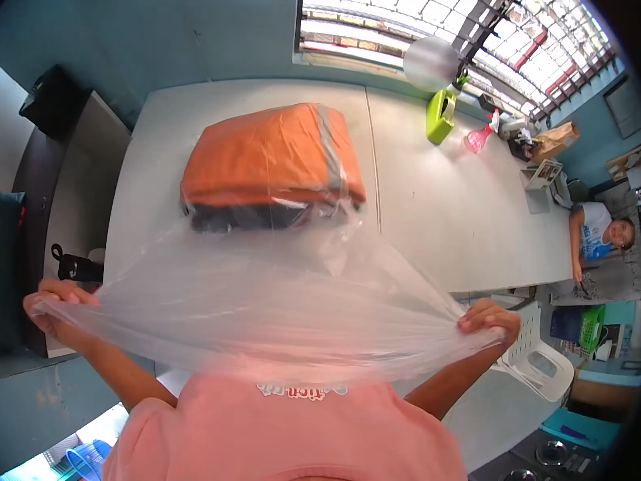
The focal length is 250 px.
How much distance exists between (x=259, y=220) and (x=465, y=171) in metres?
0.712

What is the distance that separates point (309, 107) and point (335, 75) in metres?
0.311

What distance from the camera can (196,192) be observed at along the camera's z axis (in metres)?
0.393

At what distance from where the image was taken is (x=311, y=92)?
0.677 metres

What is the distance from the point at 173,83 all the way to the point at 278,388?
900 mm

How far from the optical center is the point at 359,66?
650 millimetres

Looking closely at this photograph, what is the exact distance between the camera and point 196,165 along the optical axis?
40.8cm

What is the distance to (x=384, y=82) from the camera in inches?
27.69

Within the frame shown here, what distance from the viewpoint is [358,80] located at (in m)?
0.690

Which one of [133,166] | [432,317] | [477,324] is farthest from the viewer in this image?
[133,166]

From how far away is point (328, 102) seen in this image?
68.0 centimetres

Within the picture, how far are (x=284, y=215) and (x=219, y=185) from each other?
0.126 meters

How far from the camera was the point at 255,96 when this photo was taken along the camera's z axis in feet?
2.121

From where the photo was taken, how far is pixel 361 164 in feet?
2.178

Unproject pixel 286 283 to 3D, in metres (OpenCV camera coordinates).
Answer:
(-0.037, 0.048, 0.272)

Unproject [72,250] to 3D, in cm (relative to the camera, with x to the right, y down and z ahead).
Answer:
(-91.6, 3.6, 55.7)

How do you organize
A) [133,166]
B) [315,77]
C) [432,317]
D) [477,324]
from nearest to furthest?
1. [477,324]
2. [432,317]
3. [133,166]
4. [315,77]

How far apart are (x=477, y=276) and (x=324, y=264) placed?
607mm

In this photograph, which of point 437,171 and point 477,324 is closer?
point 477,324

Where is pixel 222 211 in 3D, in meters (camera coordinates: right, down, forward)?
(-0.168, -0.051, 0.398)

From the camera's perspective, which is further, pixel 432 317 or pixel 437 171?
pixel 437 171

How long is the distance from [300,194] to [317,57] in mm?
558

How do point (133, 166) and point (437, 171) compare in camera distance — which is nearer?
point (133, 166)
